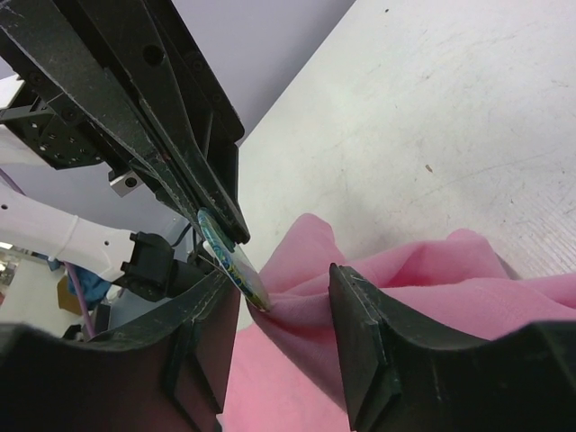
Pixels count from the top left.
For this image, is the brooch at pixel (232, 261) less than 0.05 metres away from the camera?
Answer: no
Give me the range from the camera to pixel (210, 182).
Answer: around 0.135 metres
How far into the scene is pixel (472, 116), counting from the camera?
Answer: around 0.339 metres
Estimate how far from the lens pixel (255, 193) is.
Answer: around 0.608 metres
